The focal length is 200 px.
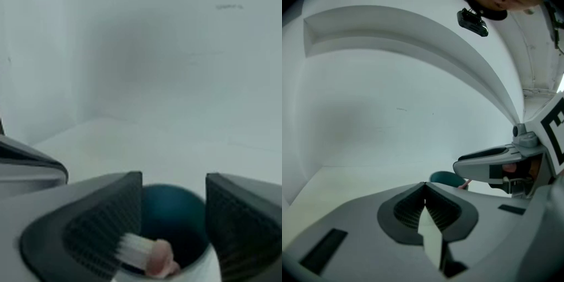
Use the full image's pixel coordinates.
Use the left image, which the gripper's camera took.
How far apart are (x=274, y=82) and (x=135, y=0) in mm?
347

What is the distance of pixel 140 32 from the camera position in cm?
41.7

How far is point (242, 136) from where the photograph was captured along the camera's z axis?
15.29 inches

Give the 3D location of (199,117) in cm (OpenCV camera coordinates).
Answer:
(12.7, -4.8, 43.1)

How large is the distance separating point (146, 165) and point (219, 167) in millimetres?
139

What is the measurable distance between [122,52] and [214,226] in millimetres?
464

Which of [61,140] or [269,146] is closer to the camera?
[269,146]

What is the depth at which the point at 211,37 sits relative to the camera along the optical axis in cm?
32.4

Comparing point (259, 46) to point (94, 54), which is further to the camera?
point (94, 54)

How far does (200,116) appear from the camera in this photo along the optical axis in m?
0.427

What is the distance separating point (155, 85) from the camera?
0.464 m

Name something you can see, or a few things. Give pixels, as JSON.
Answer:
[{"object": "toothbrush", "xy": [146, 251]}]

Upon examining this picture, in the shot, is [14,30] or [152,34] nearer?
[152,34]

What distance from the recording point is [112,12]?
17.24 inches

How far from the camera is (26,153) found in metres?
0.150

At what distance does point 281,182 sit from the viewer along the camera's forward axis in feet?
1.018

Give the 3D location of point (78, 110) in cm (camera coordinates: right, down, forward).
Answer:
(-22.7, -10.2, 72.4)

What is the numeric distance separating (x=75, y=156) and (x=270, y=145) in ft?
1.356
